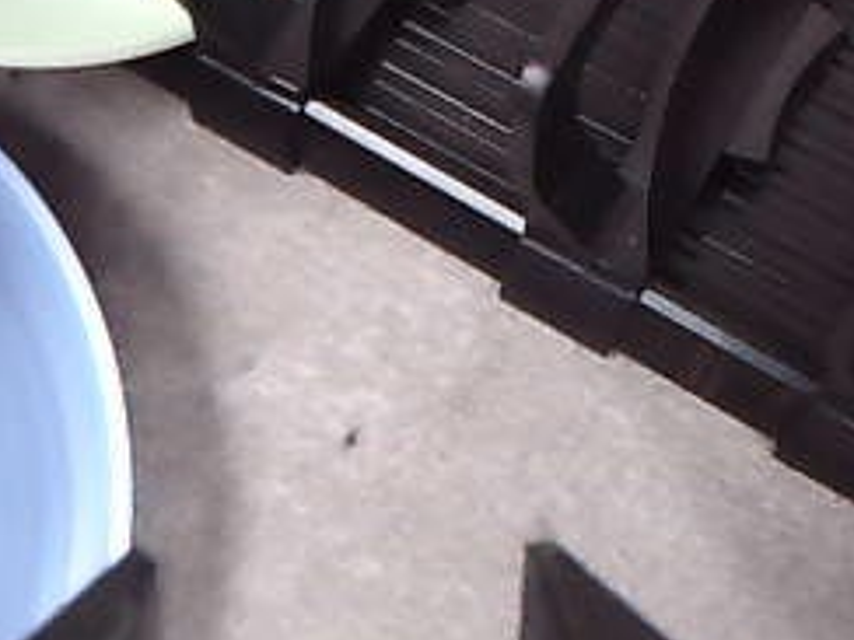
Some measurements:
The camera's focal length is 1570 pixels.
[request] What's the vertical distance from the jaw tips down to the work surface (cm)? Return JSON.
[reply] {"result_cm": 16.1}
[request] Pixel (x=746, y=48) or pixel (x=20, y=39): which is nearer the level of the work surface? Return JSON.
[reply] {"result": "pixel (x=746, y=48)"}
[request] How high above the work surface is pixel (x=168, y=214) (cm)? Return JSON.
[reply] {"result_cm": 0.0}
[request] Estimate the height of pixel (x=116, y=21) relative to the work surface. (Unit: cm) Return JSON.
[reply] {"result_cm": 3.5}
